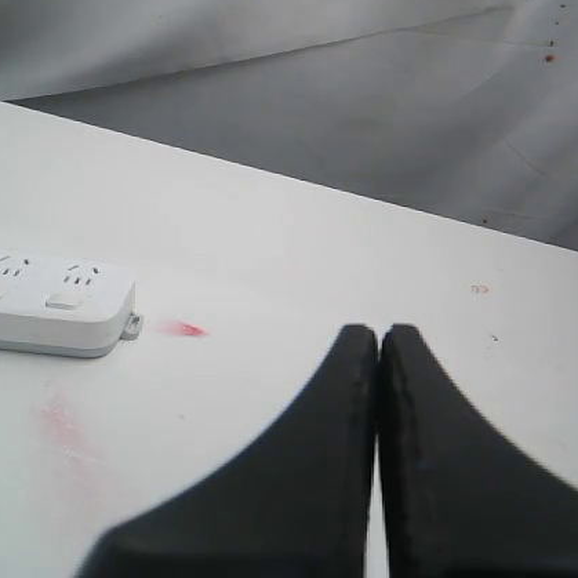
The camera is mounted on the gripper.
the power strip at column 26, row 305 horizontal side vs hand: left
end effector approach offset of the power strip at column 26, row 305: 10.1in
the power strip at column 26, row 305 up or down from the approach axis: down
